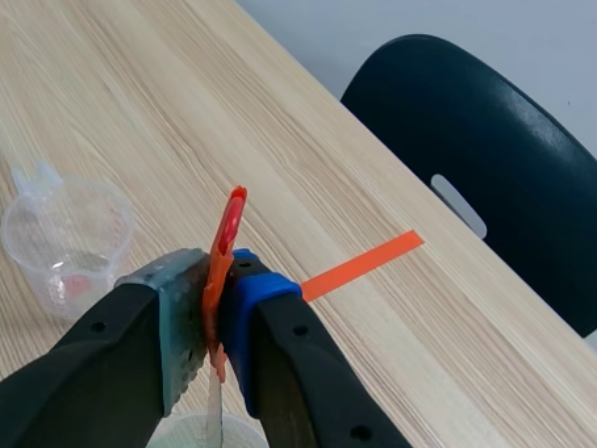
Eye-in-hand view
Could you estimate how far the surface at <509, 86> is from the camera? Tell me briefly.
638 mm from the camera.
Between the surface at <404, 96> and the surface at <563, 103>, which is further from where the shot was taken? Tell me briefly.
The surface at <563, 103> sits farther back.
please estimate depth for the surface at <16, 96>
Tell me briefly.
Estimated at 557 mm.
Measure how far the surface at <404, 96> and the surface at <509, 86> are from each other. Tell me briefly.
~126 mm
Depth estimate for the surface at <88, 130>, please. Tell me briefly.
Estimated at 546 mm.
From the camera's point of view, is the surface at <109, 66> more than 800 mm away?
Nope
